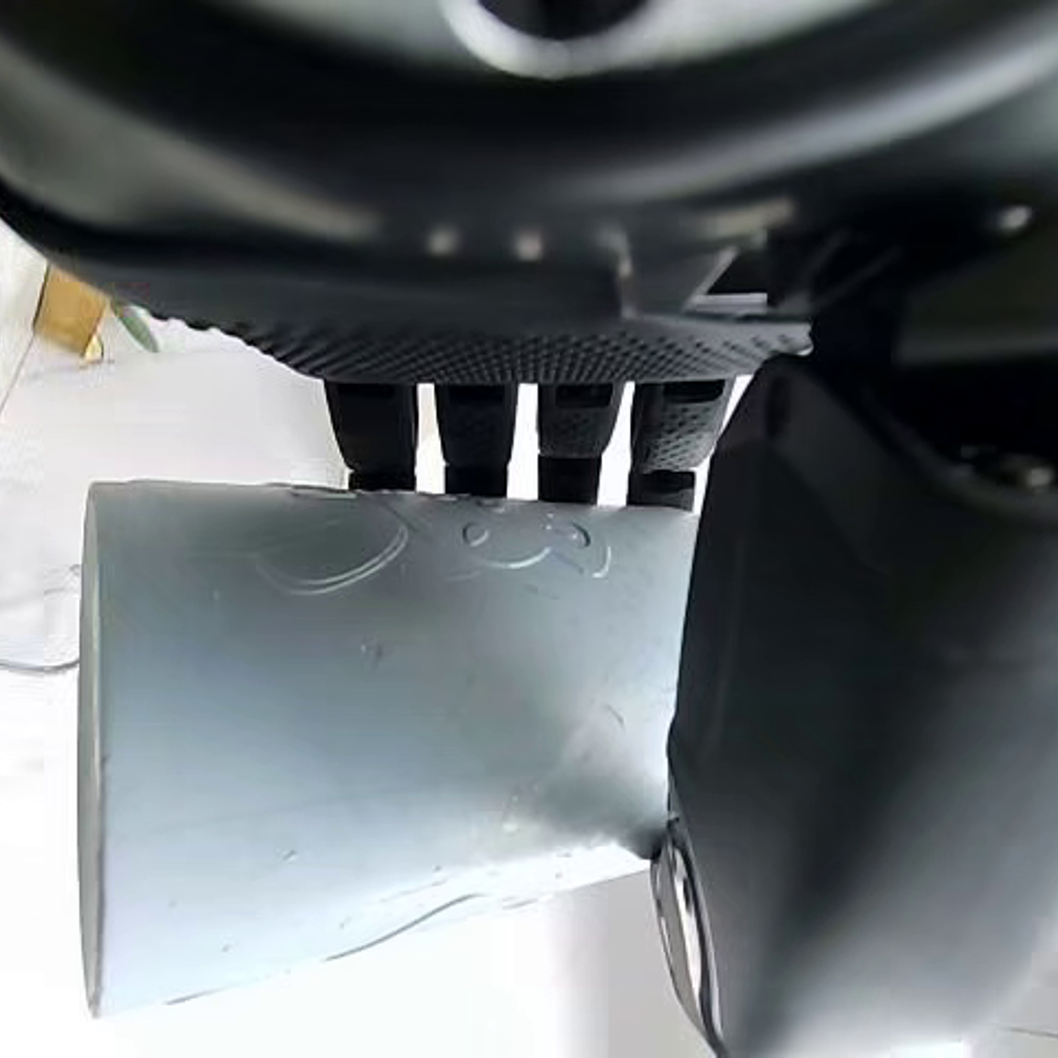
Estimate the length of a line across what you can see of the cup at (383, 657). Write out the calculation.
True size ≈ 5.9 cm
Edges: (373, 944), (390, 494)
Size in pixels = √((390 − 373)² + (944 − 494)²) = 450 px
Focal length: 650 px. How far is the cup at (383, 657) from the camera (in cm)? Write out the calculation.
Distance from the camera = focal length × true size / size in pixels = 650 × 5.9 / 450 = 8.5 cm
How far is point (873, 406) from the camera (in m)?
0.049
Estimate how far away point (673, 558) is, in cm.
10.7
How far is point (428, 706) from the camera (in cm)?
8.3
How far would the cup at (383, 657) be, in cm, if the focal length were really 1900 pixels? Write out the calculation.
Distance from the camera = focal length × true size / size in pixels = 1900 × 5.9 / 450 = 24.9 cm
